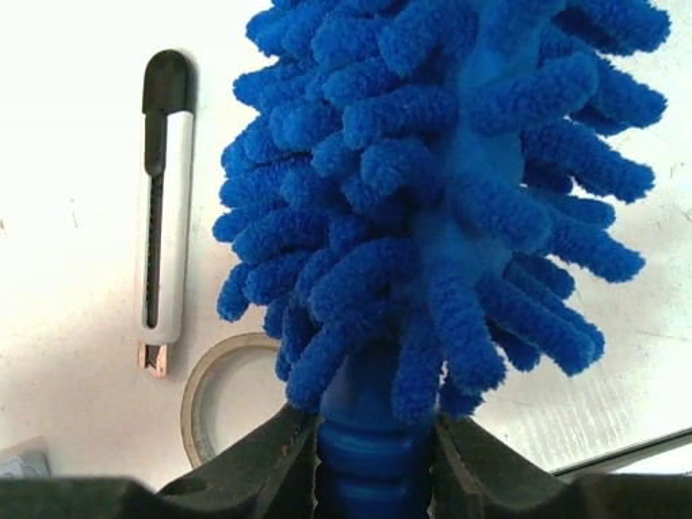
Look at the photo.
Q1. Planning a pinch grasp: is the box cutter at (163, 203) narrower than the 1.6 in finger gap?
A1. yes

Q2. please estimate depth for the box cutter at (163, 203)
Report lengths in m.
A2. 0.267 m

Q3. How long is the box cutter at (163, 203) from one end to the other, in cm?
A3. 16.4 cm

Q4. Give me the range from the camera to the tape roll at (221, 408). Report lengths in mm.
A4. 275 mm

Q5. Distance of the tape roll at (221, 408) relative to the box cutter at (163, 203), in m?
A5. 0.108 m

